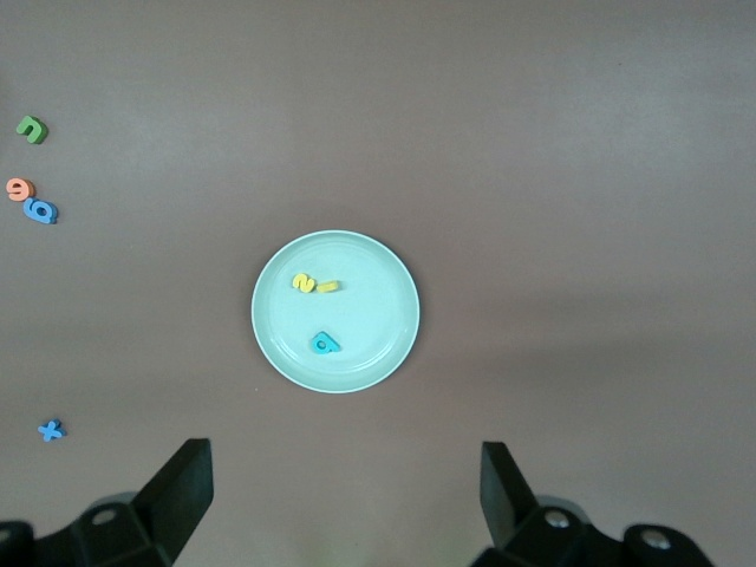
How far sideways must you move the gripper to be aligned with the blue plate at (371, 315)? right: 0.3 centimetres
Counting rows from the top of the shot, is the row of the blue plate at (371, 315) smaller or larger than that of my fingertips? smaller
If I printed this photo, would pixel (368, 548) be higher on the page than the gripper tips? no
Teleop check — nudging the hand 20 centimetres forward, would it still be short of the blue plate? yes
